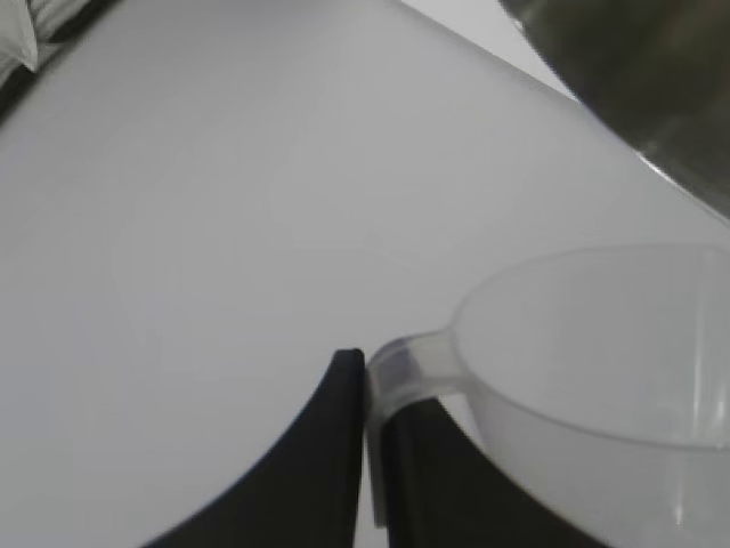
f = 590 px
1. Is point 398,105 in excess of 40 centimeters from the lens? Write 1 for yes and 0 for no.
1
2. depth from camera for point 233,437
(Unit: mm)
Somewhere near 415 millimeters.
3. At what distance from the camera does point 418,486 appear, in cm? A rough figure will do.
I'd say 7 centimeters.
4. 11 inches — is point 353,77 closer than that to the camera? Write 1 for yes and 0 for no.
0
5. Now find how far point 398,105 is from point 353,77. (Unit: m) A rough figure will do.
0.06 meters
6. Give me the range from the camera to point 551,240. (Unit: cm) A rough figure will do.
About 43 centimeters.
